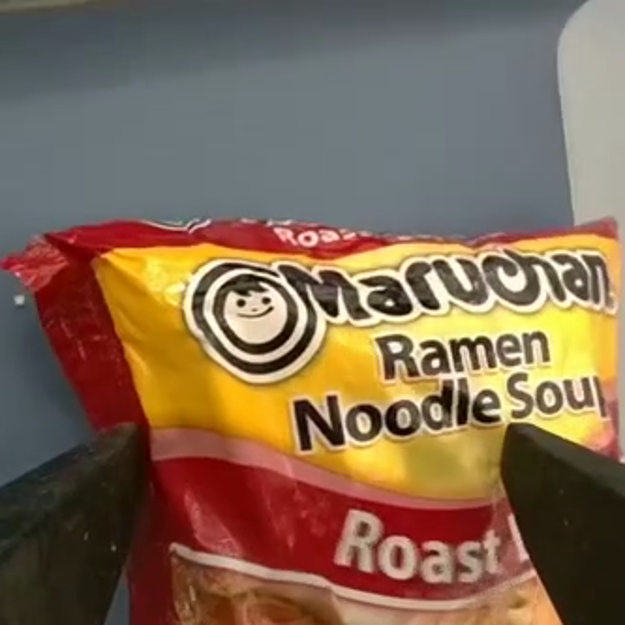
finger-to-red-orange ramen packet gap ... 2 cm
